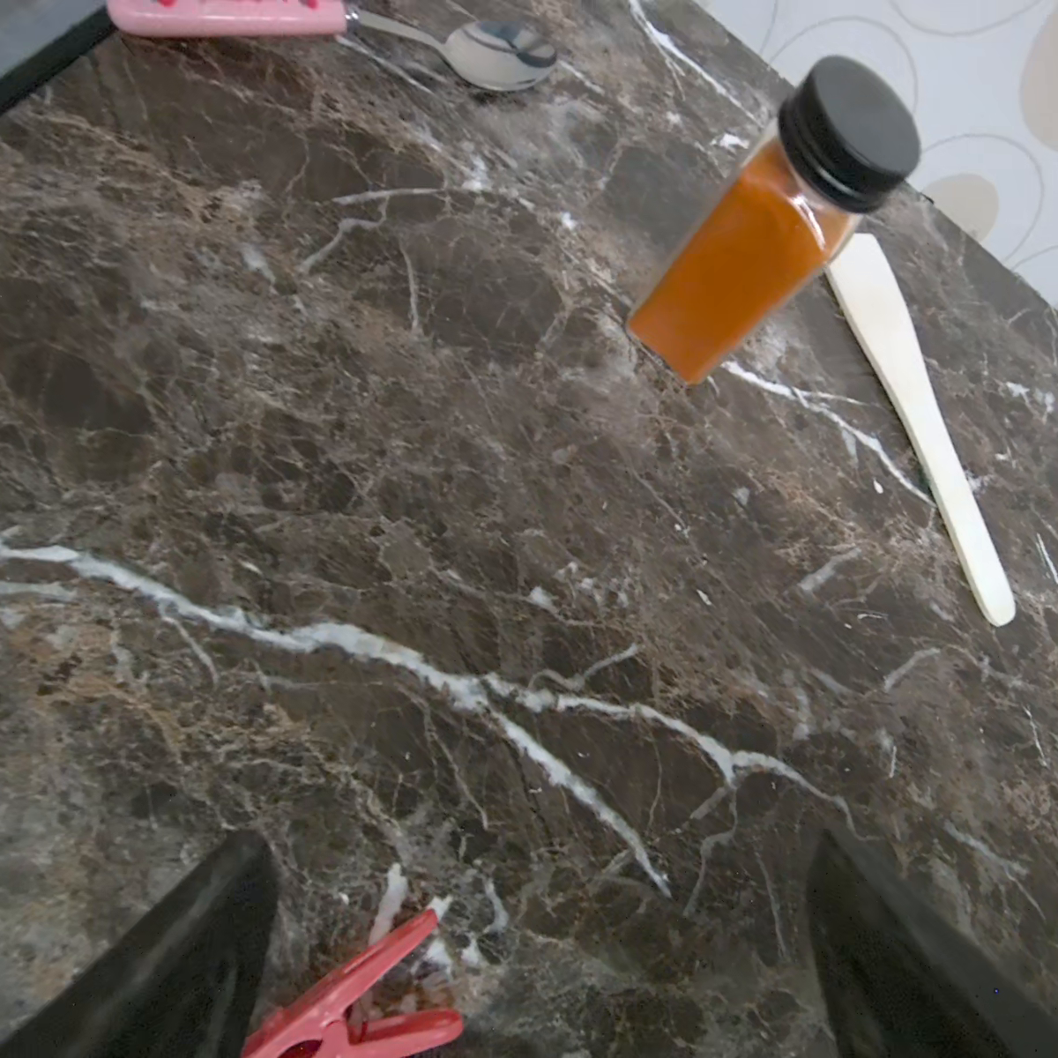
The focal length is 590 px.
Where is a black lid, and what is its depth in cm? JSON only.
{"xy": [847, 126], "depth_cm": 17.1}
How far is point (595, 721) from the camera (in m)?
0.206
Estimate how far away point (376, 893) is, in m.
0.168
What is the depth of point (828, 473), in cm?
28.0
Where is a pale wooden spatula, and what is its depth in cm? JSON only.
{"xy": [859, 273], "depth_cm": 32.8}
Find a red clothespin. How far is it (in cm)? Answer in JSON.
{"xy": [312, 1023], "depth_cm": 14.5}
